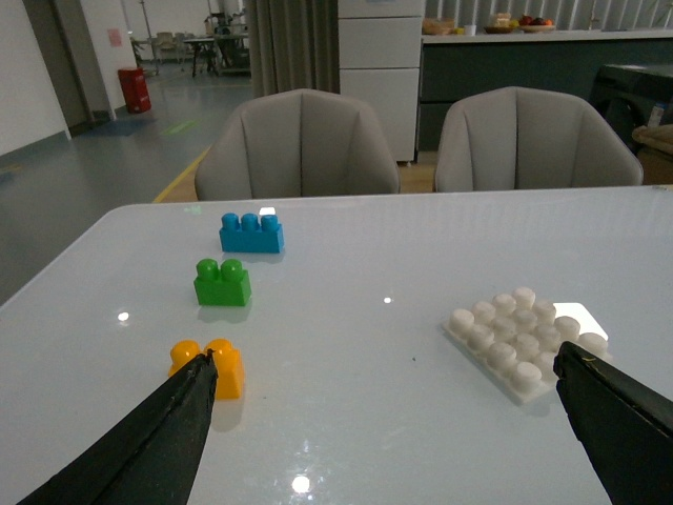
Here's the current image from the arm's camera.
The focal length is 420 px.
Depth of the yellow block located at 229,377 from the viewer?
15.8 in
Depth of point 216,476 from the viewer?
13.8 in
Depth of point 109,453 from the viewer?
2.7 in
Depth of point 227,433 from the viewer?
15.1 in
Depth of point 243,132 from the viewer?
40.1 in
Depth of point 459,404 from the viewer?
15.9 in
